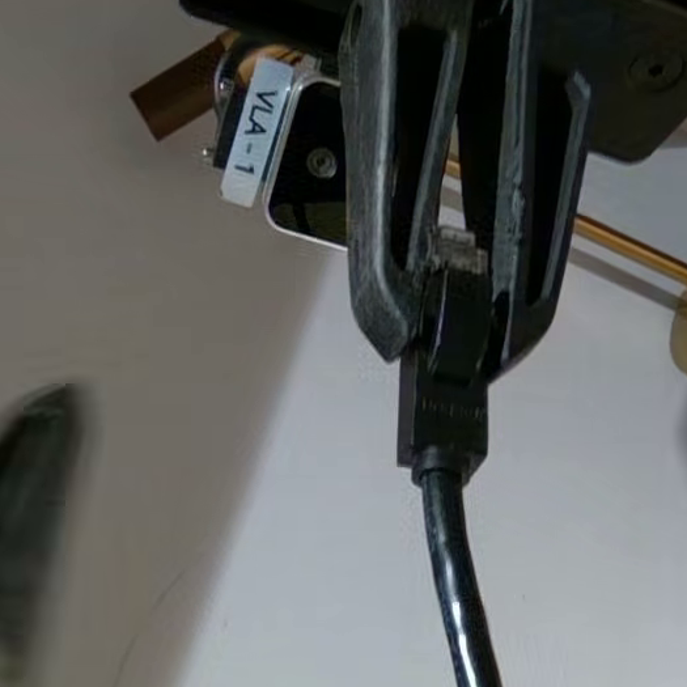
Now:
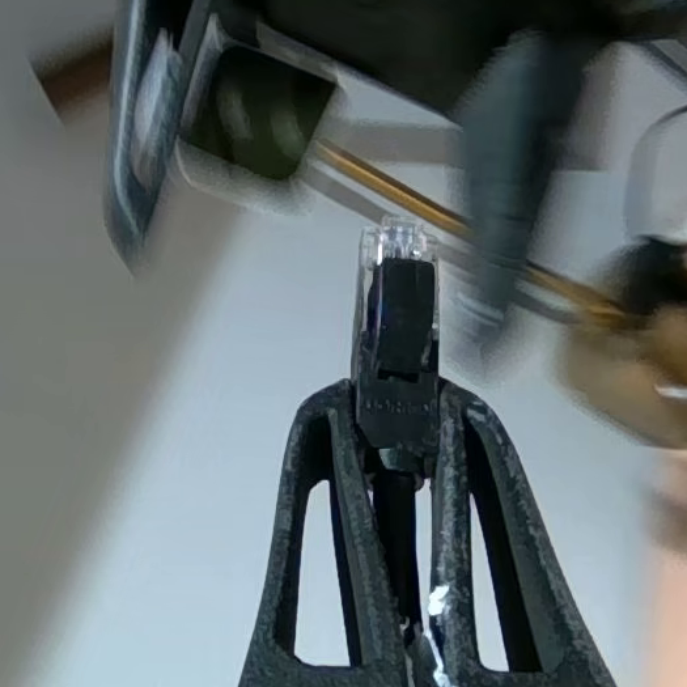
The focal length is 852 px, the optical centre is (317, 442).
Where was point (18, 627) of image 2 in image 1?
[146, 642]
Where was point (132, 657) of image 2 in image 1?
[257, 670]
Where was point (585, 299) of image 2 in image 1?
out of view
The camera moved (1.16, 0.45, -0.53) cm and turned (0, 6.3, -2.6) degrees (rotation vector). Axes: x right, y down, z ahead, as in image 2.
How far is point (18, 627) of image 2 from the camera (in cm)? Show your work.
In image 1: (146, 642)
Lens distortion: small
Corrected for the turn = (146, 642) rotated by (0, -6.3, 2.6) degrees = (37, 638)
Disparity in x = 37 - 18 = 19 px
Pixels from centre = 37 - 317 = -280 px
Depth = (focal length · move right - pixels from centre · move ahead) / disparity = (852 · 1.16 - (-280) · (-0.53)) / 19 = (988.32 - 148.4) / 19 = 839.92 / 19 = 44.2 cm
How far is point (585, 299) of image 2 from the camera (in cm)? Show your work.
In image 1: out of view, so can't triangulate
Depth by eye ≈ 63.0 cm
